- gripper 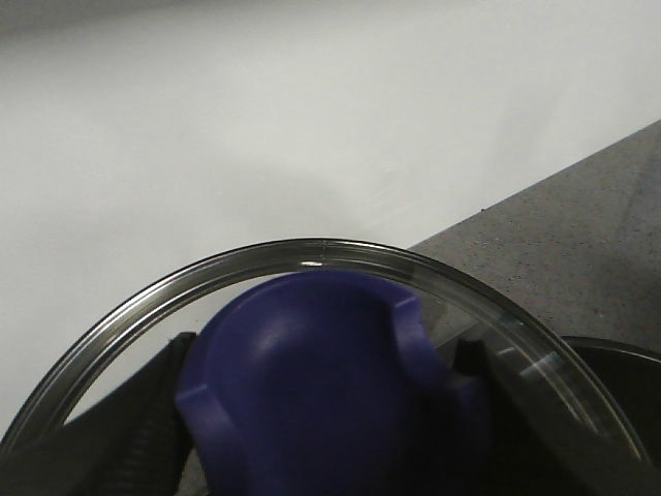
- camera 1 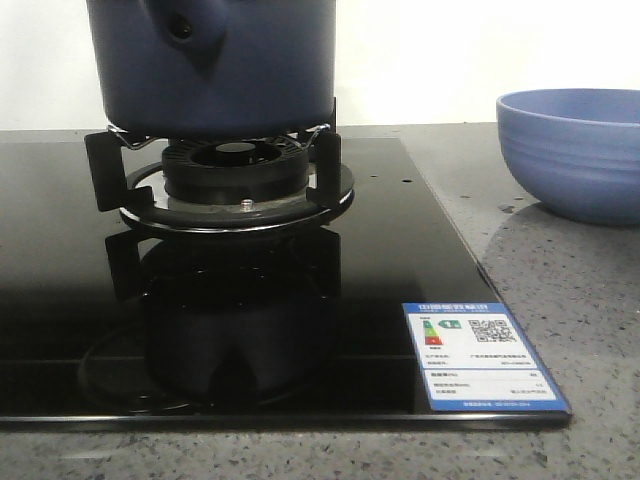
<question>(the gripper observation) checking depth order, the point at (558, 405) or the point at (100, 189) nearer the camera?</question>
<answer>The point at (558, 405).</answer>
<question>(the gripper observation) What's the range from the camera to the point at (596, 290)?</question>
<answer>45.0 cm.</answer>
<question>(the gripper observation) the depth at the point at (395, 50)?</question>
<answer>35.5 cm.</answer>
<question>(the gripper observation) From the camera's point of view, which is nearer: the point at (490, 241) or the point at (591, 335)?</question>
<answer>The point at (591, 335).</answer>
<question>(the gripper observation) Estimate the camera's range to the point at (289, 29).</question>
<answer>30.0 cm.</answer>
